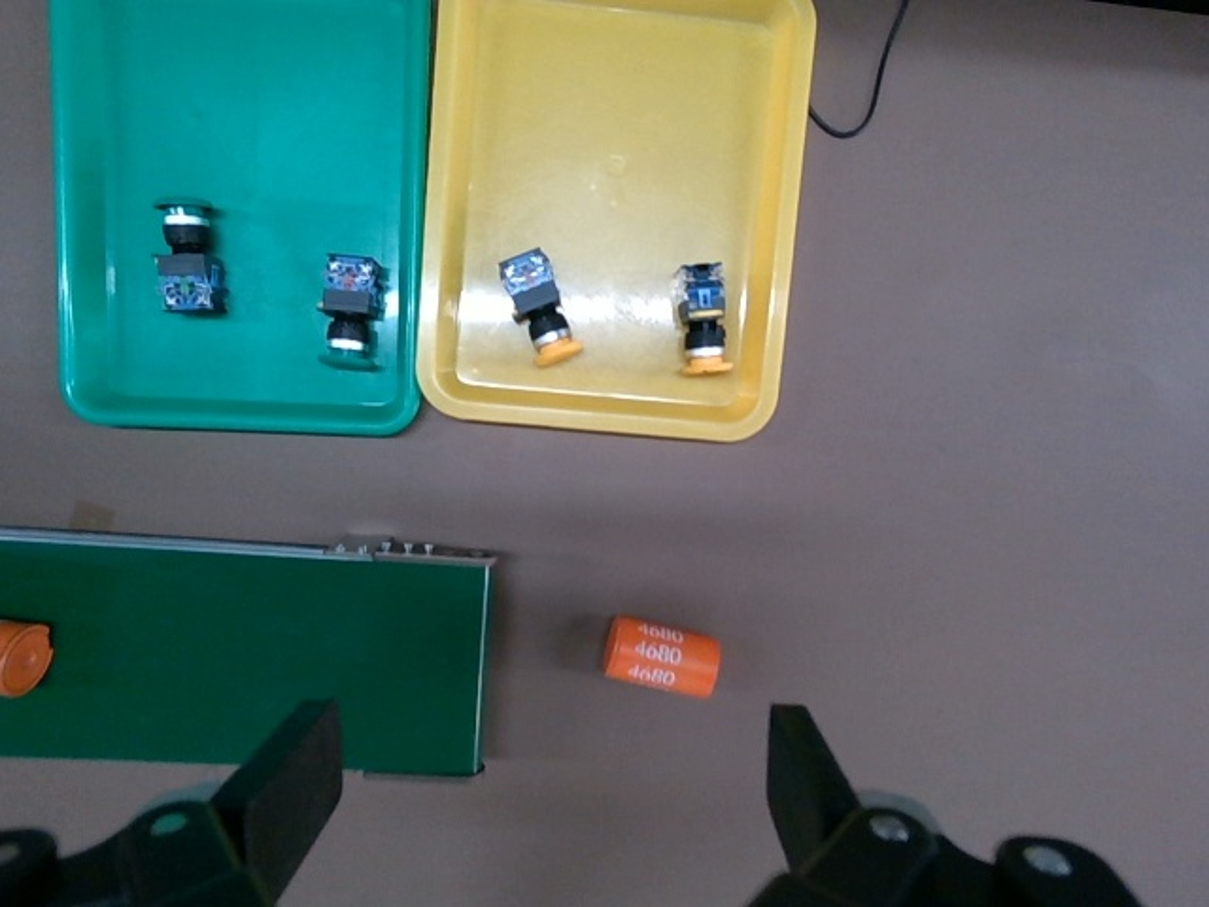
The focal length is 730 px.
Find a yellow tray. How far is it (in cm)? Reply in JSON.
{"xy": [624, 136], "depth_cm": 54.2}
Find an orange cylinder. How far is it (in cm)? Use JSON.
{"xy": [648, 652], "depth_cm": 54.0}
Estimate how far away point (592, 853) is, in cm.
59.3
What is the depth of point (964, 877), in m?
0.100
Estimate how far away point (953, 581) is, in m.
0.589
